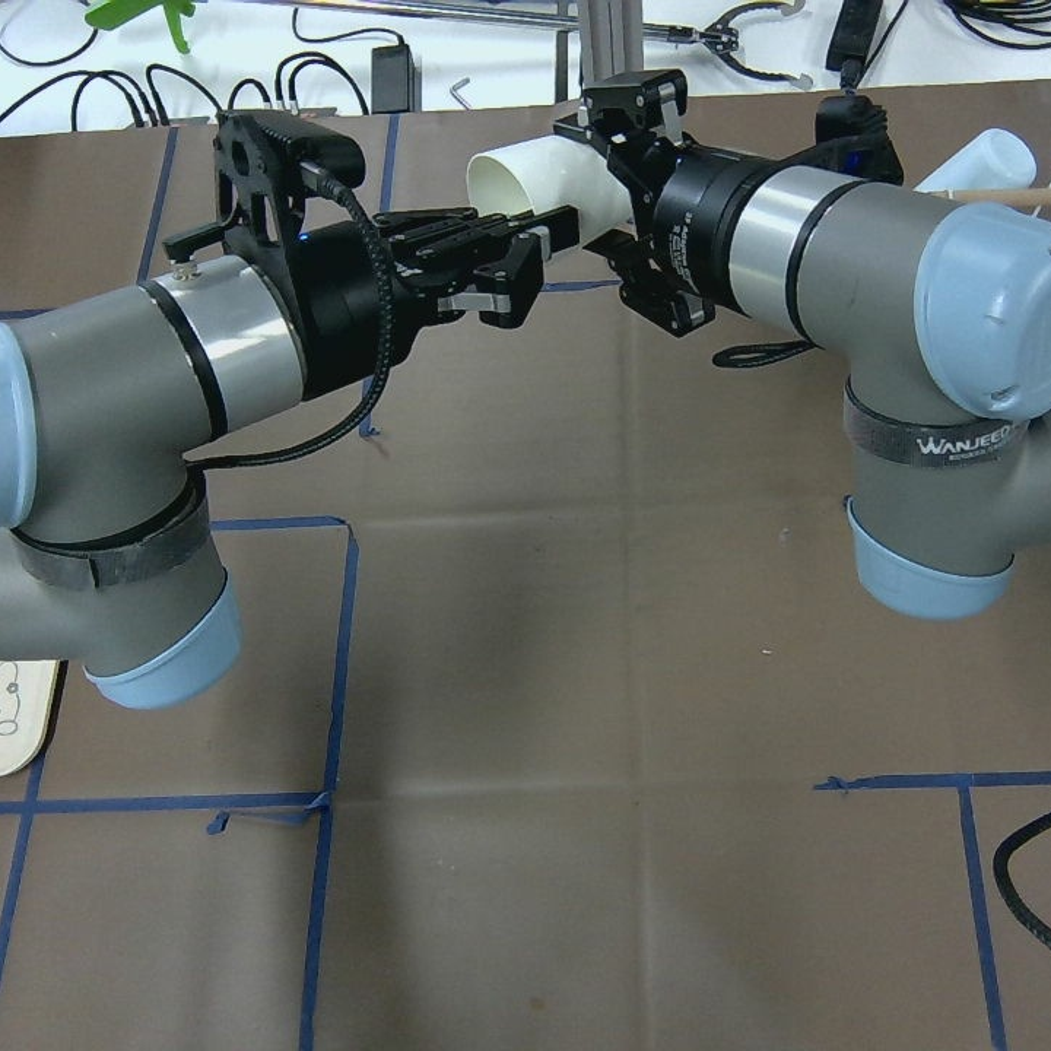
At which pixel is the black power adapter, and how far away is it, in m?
(396, 72), 1.217 m
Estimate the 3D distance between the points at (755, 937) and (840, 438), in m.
0.42
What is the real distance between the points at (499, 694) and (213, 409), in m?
0.43
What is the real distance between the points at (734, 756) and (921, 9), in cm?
94.6
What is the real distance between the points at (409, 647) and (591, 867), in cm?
23.1
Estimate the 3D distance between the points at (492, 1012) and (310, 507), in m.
0.44
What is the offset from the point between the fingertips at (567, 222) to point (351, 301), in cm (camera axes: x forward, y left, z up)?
-10.9, 9.5, -6.9
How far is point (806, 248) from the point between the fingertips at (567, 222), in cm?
18.6
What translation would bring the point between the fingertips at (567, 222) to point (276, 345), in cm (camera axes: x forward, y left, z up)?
-12.6, 12.3, -9.2
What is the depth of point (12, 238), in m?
1.05
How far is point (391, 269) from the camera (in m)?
0.48
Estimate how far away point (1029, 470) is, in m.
0.45
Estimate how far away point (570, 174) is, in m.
0.57
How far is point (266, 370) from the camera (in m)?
0.45
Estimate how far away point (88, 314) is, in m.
0.42
